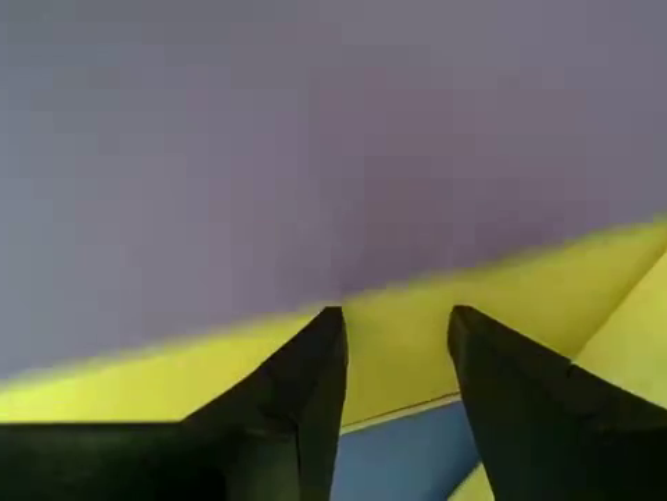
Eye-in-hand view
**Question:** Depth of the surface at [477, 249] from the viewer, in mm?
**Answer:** 102 millimeters

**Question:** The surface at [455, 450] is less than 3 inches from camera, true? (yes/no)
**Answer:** no

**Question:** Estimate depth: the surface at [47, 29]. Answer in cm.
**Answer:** 12 centimeters

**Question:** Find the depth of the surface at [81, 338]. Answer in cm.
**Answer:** 12 centimeters

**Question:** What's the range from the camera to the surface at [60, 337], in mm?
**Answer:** 118 millimeters

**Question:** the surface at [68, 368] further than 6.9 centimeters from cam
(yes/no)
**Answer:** yes

